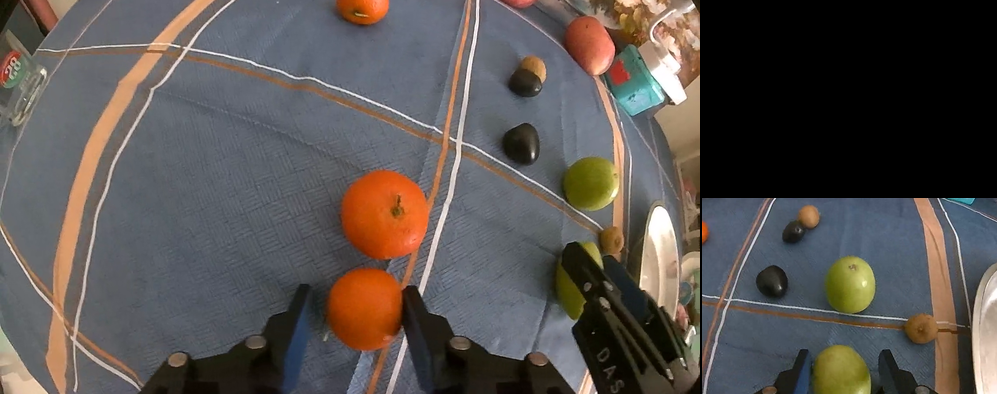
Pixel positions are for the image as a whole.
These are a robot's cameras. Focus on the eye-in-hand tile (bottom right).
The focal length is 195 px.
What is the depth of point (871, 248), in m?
0.193
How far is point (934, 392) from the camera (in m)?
0.073
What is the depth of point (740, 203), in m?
0.229
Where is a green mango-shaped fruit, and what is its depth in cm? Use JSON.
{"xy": [841, 383], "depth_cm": 10.8}
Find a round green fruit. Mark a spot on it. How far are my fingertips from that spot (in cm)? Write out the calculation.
Where the fingertips would meet: at (844, 358), depth: about 12.9 cm
Round green fruit: at (849, 289), depth: about 12.8 cm
Forward = object depth - fingertip depth = 12.8 - 12.9 = -0.1 cm
Right of the fingertips: about 0.3 cm
Down from the fingertips: about -4.7 cm
Straight-line distance = sqrt(forward^2 + right^2 + down^2) = sqrt((-0.1)^2 + 0.3^2 + (-4.7)^2) = 4.7 cm
